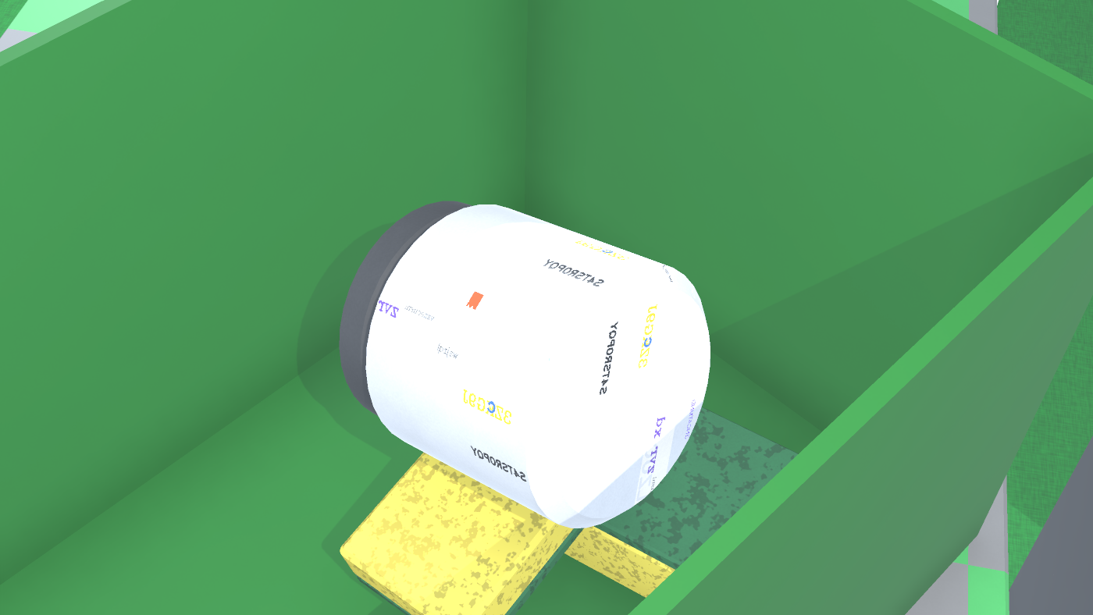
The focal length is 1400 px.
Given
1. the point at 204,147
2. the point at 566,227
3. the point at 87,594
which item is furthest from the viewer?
the point at 566,227

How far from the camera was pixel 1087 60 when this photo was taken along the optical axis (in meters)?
1.938

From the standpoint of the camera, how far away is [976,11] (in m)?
0.795

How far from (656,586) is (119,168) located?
0.247 metres

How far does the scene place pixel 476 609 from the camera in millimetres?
477

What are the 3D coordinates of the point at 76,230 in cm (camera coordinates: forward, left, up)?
(46.6, 15.6, 2.6)

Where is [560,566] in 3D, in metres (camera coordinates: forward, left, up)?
(0.551, -0.006, -0.102)

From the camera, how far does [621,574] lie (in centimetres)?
53.9

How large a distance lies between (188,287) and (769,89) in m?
0.226

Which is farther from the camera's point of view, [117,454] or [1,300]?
[117,454]

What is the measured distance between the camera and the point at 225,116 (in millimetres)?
488

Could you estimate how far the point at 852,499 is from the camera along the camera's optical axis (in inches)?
14.35

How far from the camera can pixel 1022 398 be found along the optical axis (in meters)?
0.467

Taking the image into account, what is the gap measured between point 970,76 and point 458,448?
198 mm

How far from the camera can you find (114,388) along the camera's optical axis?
0.525m

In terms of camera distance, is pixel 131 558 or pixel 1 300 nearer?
pixel 1 300

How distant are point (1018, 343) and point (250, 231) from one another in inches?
11.08
